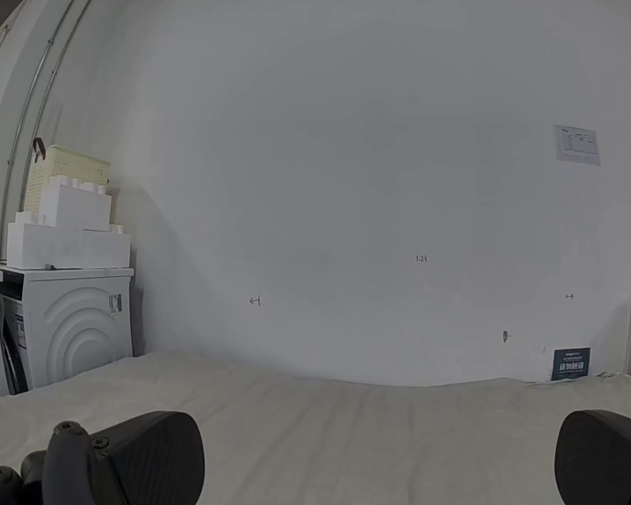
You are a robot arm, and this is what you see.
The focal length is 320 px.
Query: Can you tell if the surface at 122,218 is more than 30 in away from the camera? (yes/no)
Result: Yes
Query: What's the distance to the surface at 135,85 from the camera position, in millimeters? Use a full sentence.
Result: Measured from the camera, the surface at 135,85 is 1568 mm away.
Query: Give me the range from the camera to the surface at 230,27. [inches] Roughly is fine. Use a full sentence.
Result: The z-distance from the camera to the surface at 230,27 is 56 in.
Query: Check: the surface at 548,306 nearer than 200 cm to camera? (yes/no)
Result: Yes
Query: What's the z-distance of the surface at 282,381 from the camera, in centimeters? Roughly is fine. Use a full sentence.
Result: Looking through the camera, the surface at 282,381 is about 107 cm away.
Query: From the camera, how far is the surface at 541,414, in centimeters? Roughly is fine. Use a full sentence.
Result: Measured from the camera, the surface at 541,414 is 67 cm away.
